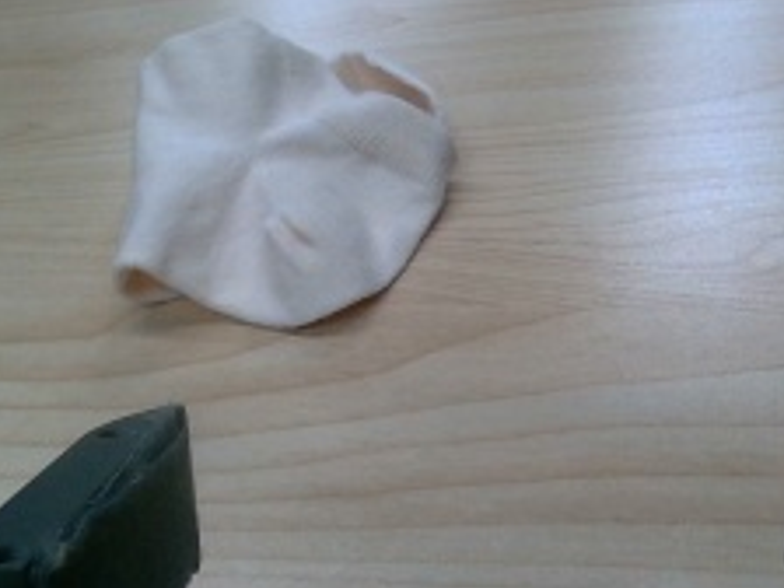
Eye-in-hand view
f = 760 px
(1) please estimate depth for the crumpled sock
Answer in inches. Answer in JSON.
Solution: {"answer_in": 7.7}
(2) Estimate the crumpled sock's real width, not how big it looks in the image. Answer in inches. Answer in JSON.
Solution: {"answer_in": 3.2}
